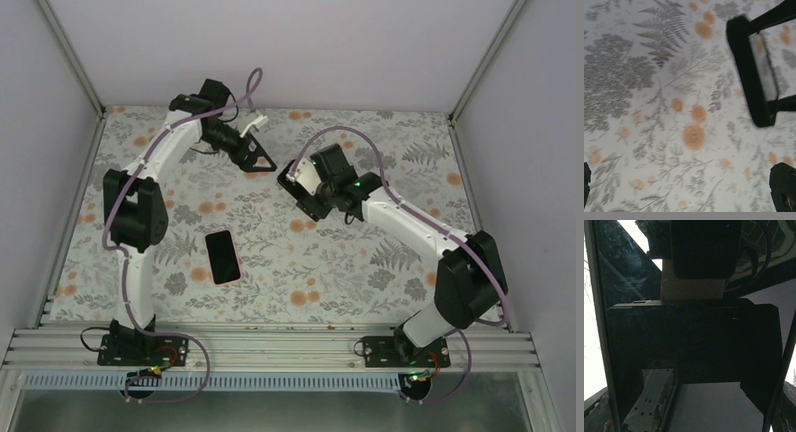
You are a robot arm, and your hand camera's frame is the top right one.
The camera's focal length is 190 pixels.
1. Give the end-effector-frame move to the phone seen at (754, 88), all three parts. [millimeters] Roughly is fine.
Should be 46 millimetres right, 31 millimetres up and 39 millimetres forward.
